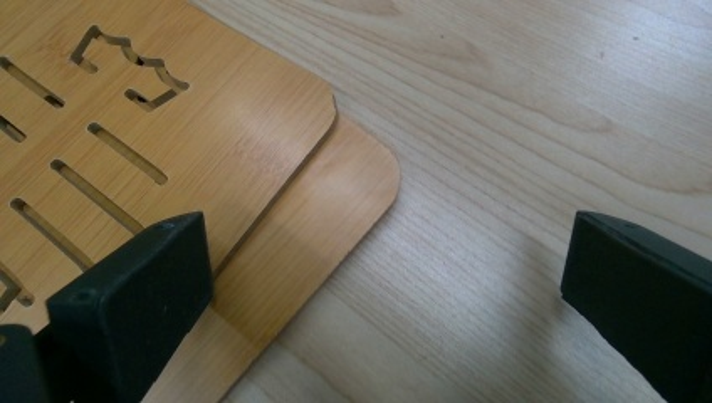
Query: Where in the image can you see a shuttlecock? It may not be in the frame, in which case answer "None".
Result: None
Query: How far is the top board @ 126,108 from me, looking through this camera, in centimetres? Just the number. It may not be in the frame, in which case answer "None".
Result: 11.6
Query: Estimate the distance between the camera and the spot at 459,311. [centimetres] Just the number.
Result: 10.0
